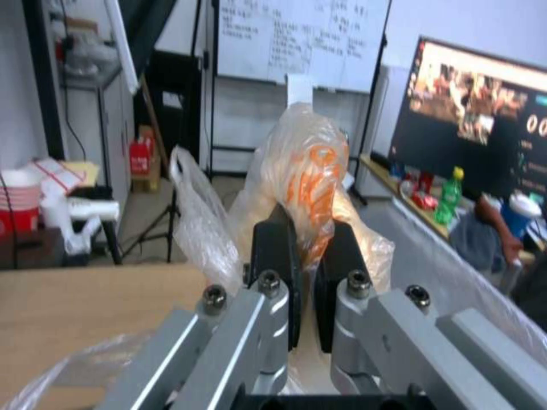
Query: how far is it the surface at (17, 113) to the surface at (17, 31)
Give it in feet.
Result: 0.6 feet.
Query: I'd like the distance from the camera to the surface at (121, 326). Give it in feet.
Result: 1.6 feet.
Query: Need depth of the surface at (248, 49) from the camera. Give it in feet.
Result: 7.3 feet.
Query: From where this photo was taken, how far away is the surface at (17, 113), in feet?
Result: 2.9 feet.
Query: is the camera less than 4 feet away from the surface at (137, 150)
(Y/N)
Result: N.
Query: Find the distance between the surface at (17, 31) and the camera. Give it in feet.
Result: 2.9 feet.
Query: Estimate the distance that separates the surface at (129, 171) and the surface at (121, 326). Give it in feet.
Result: 6.4 feet.
